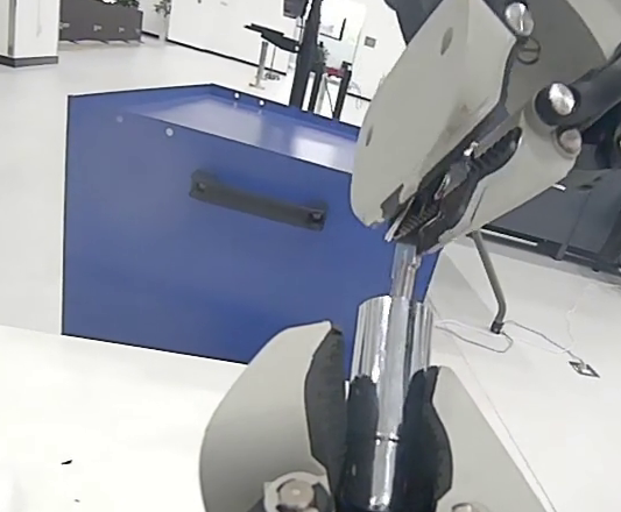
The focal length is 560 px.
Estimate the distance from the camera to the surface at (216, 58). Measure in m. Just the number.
7.5
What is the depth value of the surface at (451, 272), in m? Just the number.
3.4
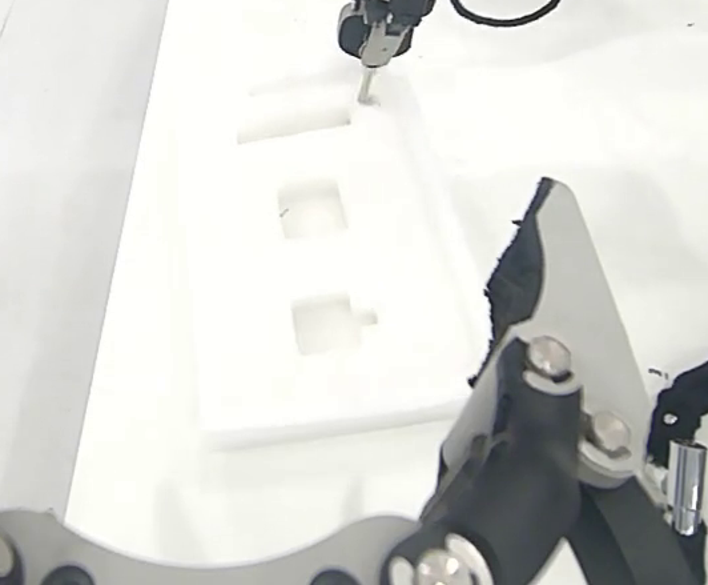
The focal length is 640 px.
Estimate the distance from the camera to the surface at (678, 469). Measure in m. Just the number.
0.4
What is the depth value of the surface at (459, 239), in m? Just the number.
0.5
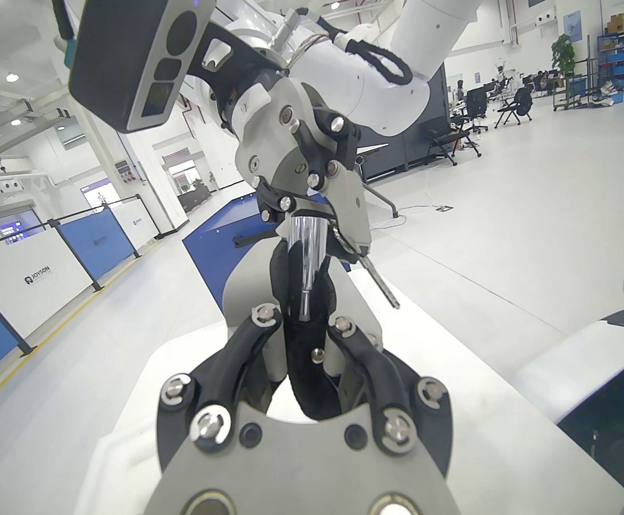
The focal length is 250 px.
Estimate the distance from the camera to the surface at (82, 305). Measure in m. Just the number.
3.2
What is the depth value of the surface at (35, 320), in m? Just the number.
2.5
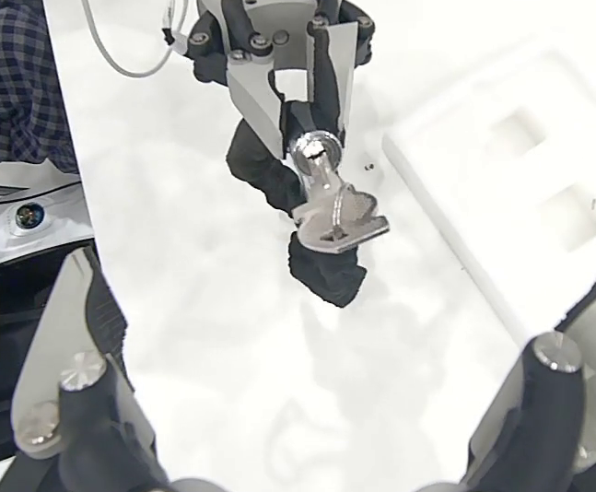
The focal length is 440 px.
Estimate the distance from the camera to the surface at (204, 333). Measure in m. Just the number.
0.4
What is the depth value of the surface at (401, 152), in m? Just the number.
0.4
